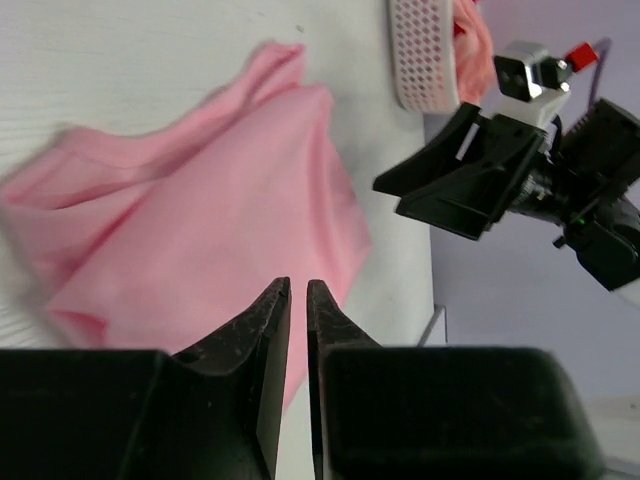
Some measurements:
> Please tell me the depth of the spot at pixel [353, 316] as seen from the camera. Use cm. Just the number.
46.3
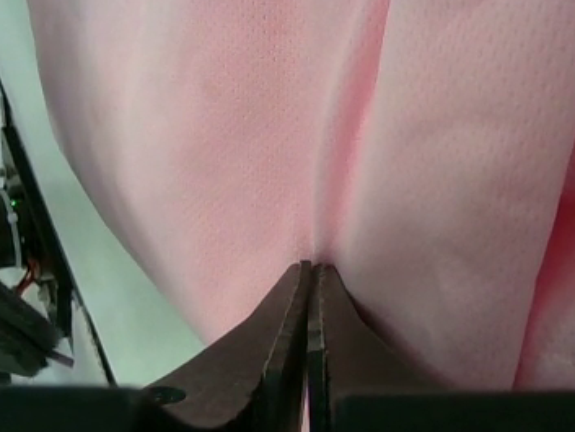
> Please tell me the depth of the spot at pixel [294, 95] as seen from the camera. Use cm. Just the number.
13.9
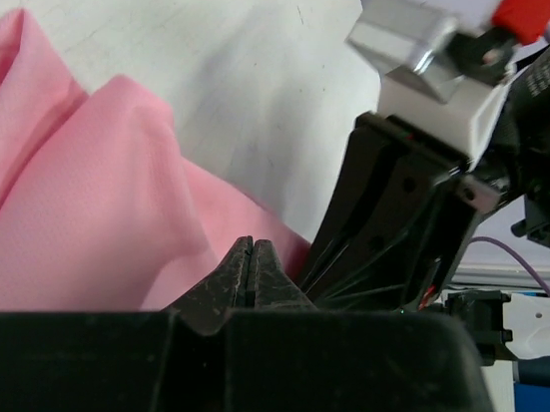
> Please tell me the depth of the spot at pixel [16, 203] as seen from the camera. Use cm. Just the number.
11.2
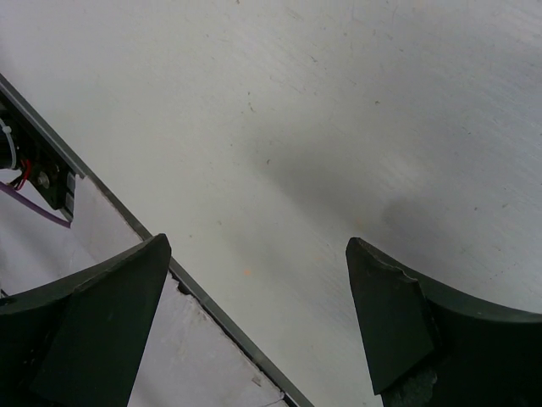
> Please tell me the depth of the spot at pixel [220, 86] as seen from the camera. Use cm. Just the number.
20.3
